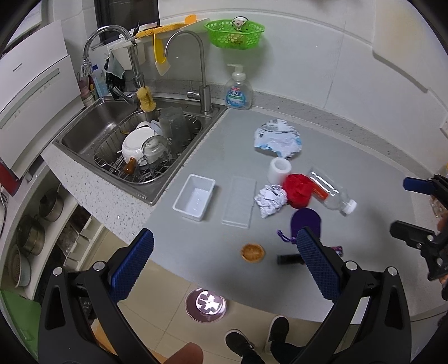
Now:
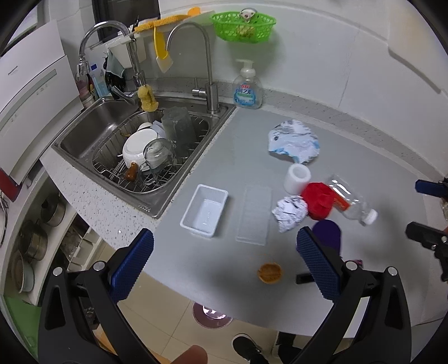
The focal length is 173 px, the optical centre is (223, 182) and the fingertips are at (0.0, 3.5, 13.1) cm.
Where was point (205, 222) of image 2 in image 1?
[194, 207]
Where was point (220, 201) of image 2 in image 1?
[208, 189]
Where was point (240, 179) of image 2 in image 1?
[228, 171]
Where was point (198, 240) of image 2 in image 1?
[188, 223]
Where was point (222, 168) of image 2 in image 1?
[212, 162]
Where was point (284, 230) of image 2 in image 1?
[265, 216]
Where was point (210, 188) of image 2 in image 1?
[200, 177]
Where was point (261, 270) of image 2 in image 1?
[243, 249]
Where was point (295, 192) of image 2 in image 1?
[276, 182]
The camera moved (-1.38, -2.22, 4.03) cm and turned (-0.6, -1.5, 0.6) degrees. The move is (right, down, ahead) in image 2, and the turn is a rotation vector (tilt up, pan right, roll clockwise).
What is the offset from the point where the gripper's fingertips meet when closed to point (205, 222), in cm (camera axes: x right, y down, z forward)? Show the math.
Match in image 1: (194, 207)
Lens distortion: small
With the camera's turn undone = (194, 207) rotated by (0.6, 1.5, -0.6) degrees = (199, 205)
Parallax in y = 205 - 222 = -17 px
Pixels from centre = 205 - 182 = 23 px
Depth = (focal length * move down - pixels from centre * move ahead) / parallax = (173 * (-2.22) - 23 * 4.03) / (-17) = (-384.06 - 92.69) / (-17) = -476.75 / (-17) = 28.0 cm
Right of the camera = (x - centre x) * depth / focal length = (205 - 223) * 28.0 / 173 = -2.9 cm
Down from the camera = (y - centre y) * depth / focal length = (222 - 182) * 28.0 / 173 = 6.5 cm
Offset = (right, down, depth) - fingertips = (-2.9, 6.5, 28.0) - (0.0, 3.5, 13.1) = (-2.9, 3.0, 14.9) cm
Between the fingers? no
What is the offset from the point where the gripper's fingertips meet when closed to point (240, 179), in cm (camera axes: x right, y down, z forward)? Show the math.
Match in image 1: (228, 171)
Lens distortion: small
With the camera's turn undone = (228, 171) rotated by (0.6, 1.5, -0.6) degrees = (232, 169)
Parallax in y = 169 - 179 = -10 px
Pixels from centre = 169 - 182 = -13 px
Depth = (focal length * move down - pixels from centre * move ahead) / parallax = (173 * (-2.22) - (-13) * 4.03) / (-10) = (-384.06 - (-52.39)) / (-10) = -331.67 / (-10) = 33.2 cm
Right of the camera = (x - centre x) * depth / focal length = (240 - 223) * 33.2 / 173 = 3.3 cm
Down from the camera = (y - centre y) * depth / focal length = (179 - 182) * 33.2 / 173 = -0.6 cm
Offset = (right, down, depth) - fingertips = (3.3, -0.6, 33.2) - (0.0, 3.5, 13.1) = (3.3, -4.1, 20.1) cm
Between the fingers? no
